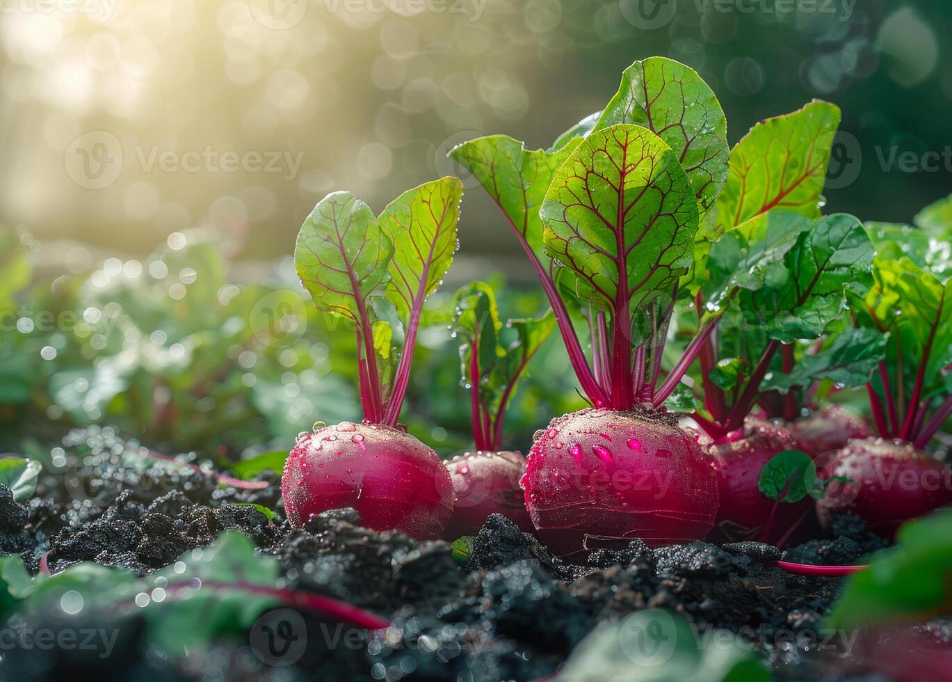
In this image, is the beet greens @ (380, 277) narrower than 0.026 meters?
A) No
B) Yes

A

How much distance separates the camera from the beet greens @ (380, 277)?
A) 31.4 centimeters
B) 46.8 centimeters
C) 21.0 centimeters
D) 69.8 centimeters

B

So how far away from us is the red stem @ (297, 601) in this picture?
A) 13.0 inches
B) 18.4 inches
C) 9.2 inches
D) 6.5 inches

A

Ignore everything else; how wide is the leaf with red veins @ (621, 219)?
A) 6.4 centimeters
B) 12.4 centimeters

A

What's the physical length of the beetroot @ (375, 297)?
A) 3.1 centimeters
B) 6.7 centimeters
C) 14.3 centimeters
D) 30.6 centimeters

C

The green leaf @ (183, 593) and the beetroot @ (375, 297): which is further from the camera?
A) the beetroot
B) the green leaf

A

